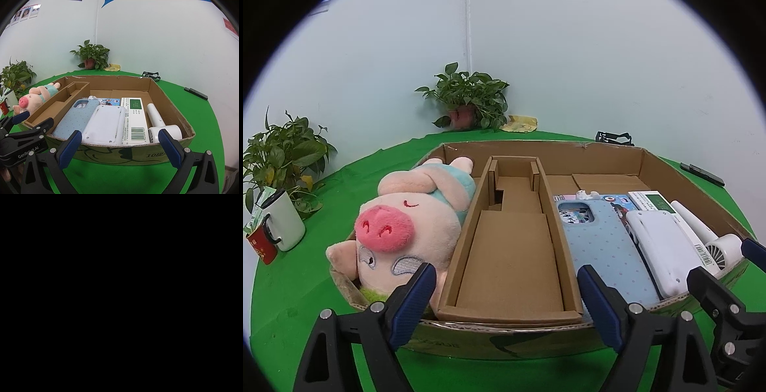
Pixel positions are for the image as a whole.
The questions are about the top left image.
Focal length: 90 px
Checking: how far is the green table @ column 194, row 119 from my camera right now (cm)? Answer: Roughly 28 centimetres.
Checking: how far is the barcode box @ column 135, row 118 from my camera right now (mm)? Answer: I'd estimate 206 millimetres.
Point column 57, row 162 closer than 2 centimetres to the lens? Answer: No
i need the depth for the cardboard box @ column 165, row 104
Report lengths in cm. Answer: Around 25 centimetres.
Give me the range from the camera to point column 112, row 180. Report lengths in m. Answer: 0.12 metres from the camera.
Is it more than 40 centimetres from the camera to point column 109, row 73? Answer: Yes
